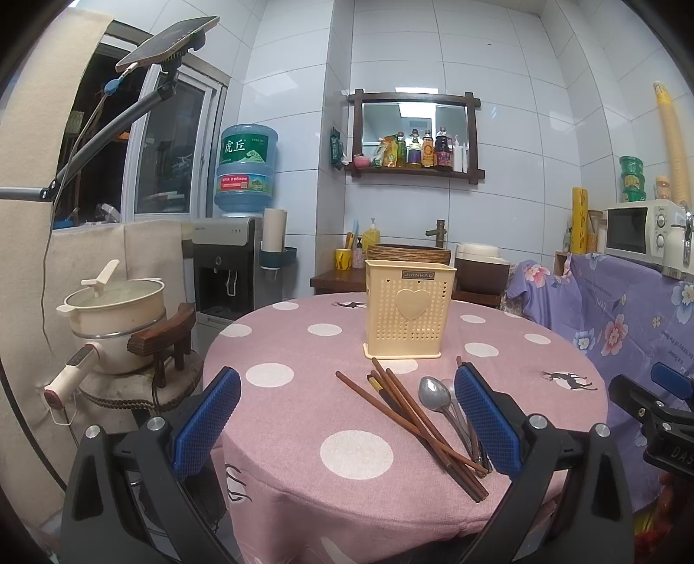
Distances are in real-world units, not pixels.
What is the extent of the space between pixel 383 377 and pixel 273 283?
0.894 meters

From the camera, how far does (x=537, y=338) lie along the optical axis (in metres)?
0.505

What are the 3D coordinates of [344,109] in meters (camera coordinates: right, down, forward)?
(-0.018, -1.053, 1.281)

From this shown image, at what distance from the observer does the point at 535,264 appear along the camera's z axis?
0.927 meters

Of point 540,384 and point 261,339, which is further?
point 261,339

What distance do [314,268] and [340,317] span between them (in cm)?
59.5

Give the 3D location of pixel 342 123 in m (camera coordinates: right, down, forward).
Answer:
(-0.032, -0.940, 1.286)

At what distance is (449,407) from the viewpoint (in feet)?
0.949

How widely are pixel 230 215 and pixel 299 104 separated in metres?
0.640

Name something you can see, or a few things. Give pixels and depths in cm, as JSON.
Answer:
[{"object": "chopsticks", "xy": [415, 414], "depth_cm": 27.9}]

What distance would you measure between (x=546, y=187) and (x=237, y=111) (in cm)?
179.6

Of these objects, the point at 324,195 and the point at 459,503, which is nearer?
the point at 459,503

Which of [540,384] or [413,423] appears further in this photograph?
[540,384]

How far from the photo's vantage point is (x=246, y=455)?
205 millimetres

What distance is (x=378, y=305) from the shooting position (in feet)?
1.340

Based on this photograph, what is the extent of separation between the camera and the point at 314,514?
0.533 feet

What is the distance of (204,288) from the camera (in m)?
1.048

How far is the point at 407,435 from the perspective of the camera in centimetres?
24.9
